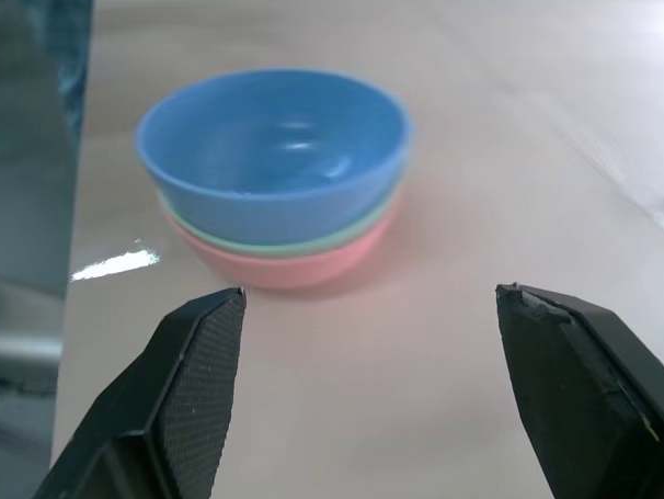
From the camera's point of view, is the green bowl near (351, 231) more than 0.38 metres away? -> Nope.
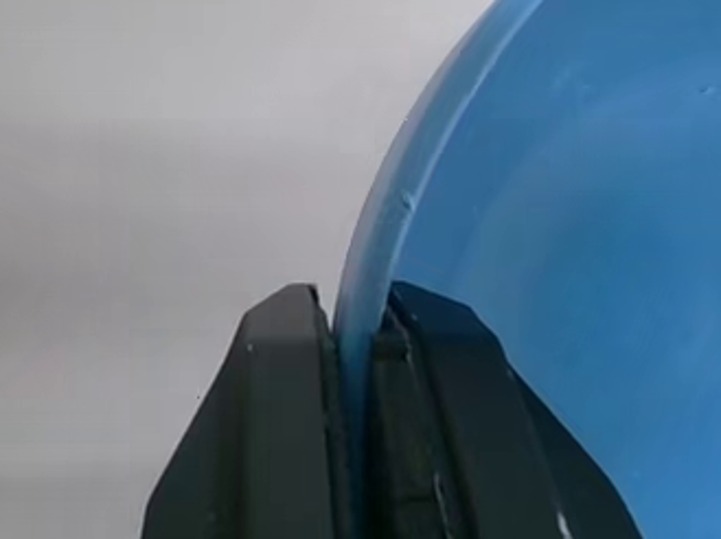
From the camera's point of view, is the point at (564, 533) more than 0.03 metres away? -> Yep.
